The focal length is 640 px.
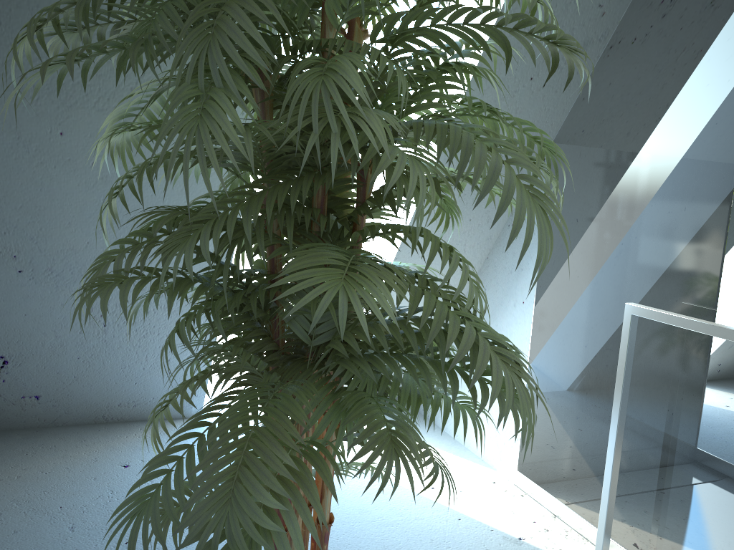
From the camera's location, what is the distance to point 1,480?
2.31 meters

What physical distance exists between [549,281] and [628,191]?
0.48m

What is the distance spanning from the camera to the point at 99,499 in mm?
2230

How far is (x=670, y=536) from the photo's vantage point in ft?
6.14

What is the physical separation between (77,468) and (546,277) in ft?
6.38

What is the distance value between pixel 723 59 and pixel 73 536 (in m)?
2.38

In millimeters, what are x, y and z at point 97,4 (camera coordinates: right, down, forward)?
(-435, -436, 1025)

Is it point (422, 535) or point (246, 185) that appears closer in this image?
point (246, 185)

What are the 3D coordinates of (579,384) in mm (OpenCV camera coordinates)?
(748, 387, 2236)

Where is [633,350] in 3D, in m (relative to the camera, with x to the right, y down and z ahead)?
(0.79, 0.22, 1.88)

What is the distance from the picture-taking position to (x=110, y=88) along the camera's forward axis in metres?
1.80

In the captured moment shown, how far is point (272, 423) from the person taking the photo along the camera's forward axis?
89cm

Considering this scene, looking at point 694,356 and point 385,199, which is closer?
point 385,199

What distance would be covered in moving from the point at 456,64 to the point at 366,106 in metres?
0.21

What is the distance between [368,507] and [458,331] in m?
1.60

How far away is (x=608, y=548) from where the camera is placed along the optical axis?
1960 mm

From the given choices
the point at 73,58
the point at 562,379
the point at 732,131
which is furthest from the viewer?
the point at 562,379

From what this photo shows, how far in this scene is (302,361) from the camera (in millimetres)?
1162

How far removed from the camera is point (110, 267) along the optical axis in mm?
2264

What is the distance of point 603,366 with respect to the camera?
2.13 metres

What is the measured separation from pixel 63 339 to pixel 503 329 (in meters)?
1.76

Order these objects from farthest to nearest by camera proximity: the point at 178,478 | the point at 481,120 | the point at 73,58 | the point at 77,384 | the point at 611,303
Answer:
the point at 77,384, the point at 611,303, the point at 481,120, the point at 178,478, the point at 73,58

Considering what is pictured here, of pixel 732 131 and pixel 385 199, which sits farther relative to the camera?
pixel 732 131
